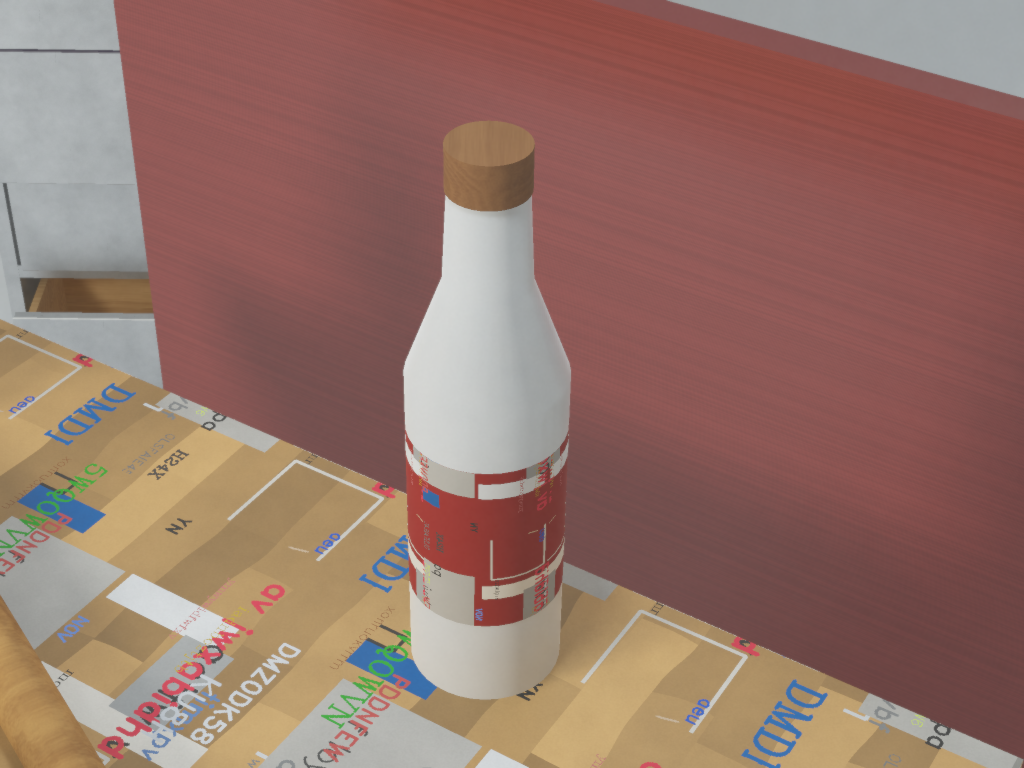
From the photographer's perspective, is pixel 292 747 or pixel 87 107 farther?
pixel 87 107

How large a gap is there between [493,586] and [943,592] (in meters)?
0.366

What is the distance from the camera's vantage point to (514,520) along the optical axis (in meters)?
0.655

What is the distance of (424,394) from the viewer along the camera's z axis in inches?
24.89

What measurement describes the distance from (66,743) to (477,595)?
0.158 m

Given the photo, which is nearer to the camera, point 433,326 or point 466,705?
point 433,326

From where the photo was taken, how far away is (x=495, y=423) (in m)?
0.626

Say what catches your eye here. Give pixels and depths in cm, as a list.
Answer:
- bottle (486, 435): 62.9 cm

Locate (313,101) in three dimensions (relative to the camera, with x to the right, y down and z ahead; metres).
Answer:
(-0.111, -0.158, 1.016)

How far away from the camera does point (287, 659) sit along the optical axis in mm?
725

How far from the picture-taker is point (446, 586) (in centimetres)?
67.7

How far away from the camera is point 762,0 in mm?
2871

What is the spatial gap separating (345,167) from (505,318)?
0.436 m

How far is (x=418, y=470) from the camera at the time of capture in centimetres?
65.5

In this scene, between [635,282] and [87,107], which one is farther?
[87,107]

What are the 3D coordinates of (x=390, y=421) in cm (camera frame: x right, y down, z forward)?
(-7.5, 2.3, 112.3)

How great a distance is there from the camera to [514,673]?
2.309 feet
